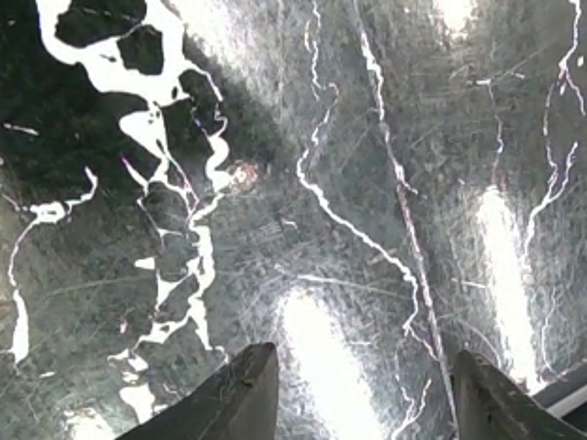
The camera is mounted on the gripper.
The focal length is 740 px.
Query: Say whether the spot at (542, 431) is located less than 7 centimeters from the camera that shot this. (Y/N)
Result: N
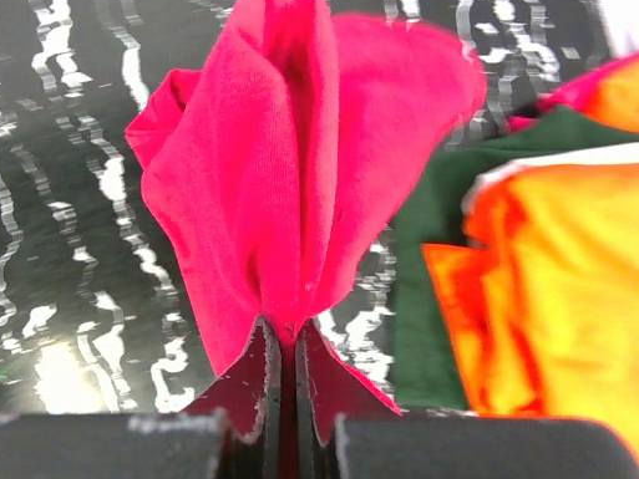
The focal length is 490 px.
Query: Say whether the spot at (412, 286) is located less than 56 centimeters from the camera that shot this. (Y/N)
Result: Y
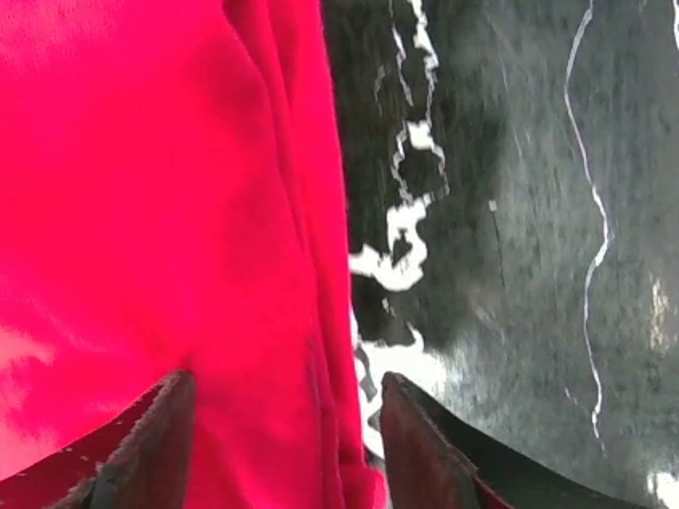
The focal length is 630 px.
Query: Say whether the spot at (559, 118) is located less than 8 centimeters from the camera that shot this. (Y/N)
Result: N
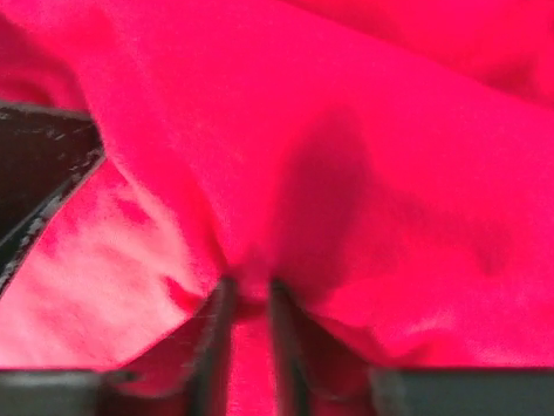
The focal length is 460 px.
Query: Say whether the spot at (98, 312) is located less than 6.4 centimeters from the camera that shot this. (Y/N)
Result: N
